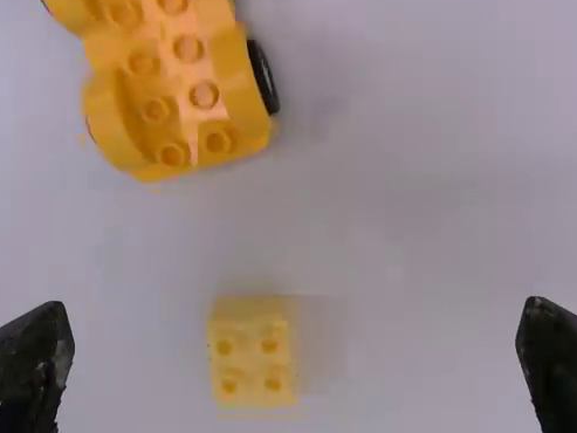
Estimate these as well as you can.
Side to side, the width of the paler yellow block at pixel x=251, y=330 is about 3.1 cm.
